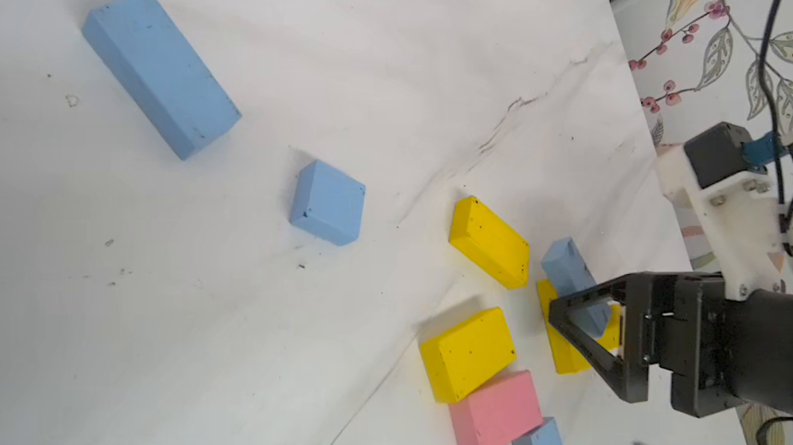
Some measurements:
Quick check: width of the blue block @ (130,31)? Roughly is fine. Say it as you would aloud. three centimetres
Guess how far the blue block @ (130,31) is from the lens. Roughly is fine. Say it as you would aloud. twenty centimetres
